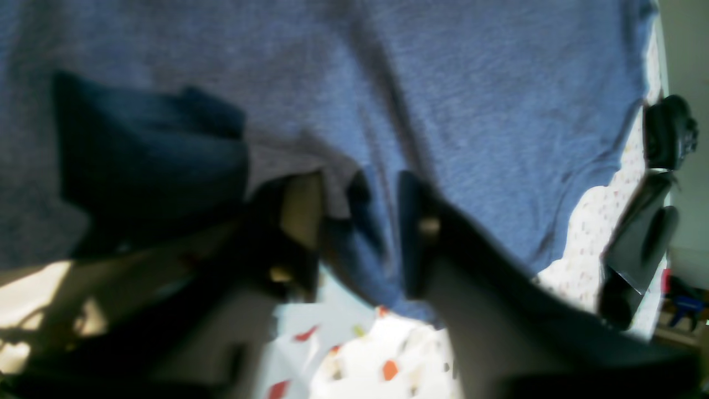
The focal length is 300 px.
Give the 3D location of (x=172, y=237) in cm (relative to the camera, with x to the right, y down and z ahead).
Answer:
(-4.5, 0.9, 7.5)

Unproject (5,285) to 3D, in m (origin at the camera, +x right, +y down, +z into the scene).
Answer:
(-0.071, 0.017, 0.060)

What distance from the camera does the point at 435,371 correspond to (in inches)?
6.07

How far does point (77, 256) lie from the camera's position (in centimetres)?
6.6

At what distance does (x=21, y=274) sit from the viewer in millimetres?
61

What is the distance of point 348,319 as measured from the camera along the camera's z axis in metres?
0.112

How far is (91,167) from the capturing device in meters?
0.066

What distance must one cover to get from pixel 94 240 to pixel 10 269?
0.015 metres

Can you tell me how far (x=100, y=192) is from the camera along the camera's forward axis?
2.65 inches

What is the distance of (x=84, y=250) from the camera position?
6.7cm

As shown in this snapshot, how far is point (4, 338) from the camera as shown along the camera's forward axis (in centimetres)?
6.1

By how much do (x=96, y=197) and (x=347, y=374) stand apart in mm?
107

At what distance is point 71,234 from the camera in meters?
0.065

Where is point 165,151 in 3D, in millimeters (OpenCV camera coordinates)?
(-45, -12, 72)
